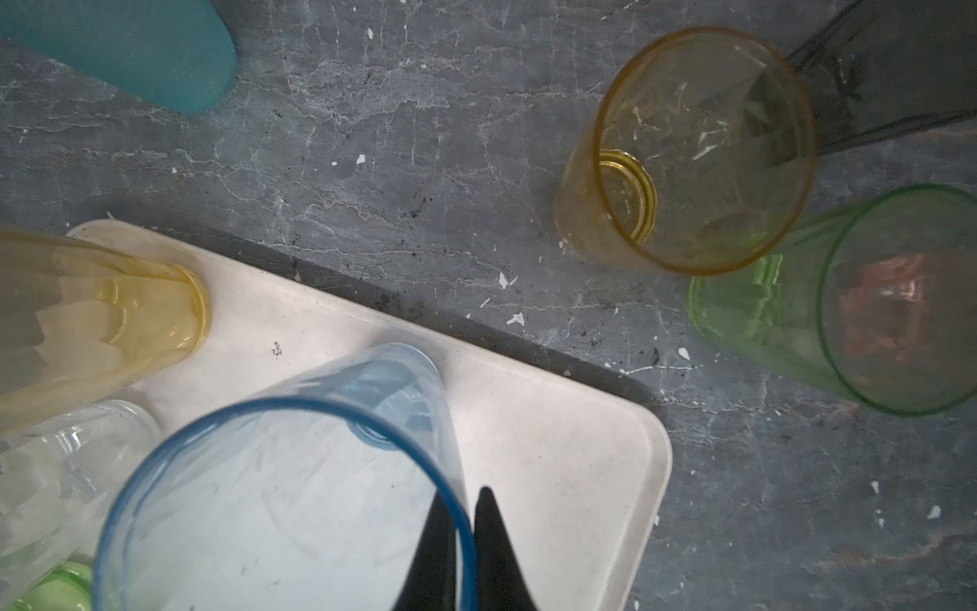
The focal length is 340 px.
1. is the tray near [568, 450] left or right of the short green tumbler near [812, 304] in this picture?
left
2. When the short green tumbler near [812, 304] is the comparison point, does the tray near [568, 450] sit farther from the camera or closer to it?
farther
3. To head to the short green tumbler near [812, 304], should the tray near [568, 450] move down or up in the image?
up
